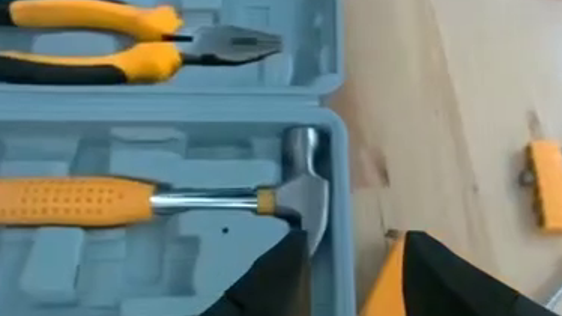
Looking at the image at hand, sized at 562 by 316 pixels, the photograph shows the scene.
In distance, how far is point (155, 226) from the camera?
0.236 m

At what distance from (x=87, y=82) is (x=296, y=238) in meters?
0.193

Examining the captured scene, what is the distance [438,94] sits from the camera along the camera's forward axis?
0.277 m

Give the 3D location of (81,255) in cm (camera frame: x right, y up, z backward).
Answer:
(-8.7, -4.3, -22.2)

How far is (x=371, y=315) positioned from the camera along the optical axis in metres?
0.202

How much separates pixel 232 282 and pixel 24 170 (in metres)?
0.118

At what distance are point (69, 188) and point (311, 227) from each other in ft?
0.362

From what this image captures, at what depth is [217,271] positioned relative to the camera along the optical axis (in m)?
0.215

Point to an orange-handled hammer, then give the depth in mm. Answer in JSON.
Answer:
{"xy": [110, 199], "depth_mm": 227}

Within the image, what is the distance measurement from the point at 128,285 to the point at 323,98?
12.9 centimetres

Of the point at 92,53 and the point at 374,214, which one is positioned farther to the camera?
the point at 92,53

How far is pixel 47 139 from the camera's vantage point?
0.248 meters

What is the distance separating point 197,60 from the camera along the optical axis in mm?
266

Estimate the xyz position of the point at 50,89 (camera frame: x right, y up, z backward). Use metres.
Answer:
(-0.113, 0.034, -0.253)

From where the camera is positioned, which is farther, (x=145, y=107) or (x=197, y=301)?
(x=145, y=107)

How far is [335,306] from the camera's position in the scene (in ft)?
0.659

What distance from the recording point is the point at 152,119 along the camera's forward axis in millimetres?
245

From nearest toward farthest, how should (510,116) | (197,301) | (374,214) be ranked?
(197,301), (374,214), (510,116)
